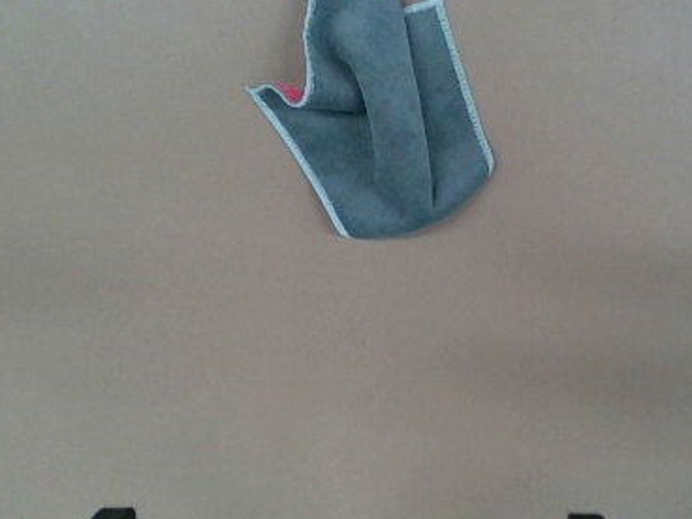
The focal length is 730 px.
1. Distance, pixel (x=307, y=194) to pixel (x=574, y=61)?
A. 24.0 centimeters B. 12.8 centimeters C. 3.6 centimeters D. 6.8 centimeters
A. 24.0 centimeters
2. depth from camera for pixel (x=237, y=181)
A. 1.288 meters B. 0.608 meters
B. 0.608 meters
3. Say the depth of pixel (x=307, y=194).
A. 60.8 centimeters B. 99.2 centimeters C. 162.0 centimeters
A. 60.8 centimeters
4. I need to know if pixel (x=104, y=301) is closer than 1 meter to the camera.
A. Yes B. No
A. Yes
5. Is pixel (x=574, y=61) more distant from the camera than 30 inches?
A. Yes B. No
B. No
